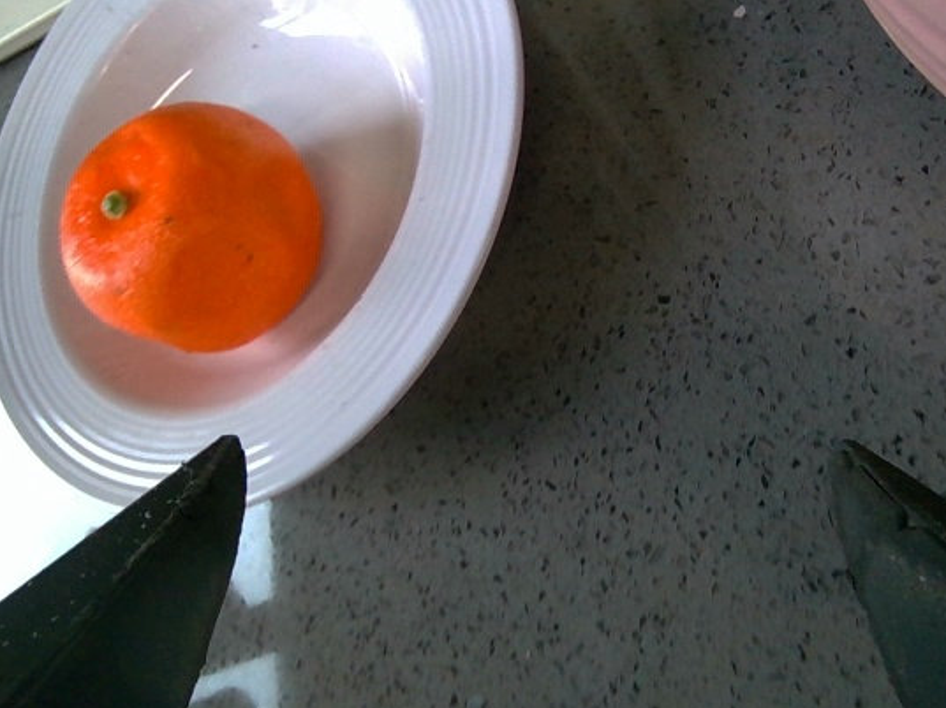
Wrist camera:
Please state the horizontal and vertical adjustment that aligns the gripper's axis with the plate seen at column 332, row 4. 5.7 cm left, 3.9 cm up.
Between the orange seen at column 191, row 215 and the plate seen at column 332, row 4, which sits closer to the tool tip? The orange.
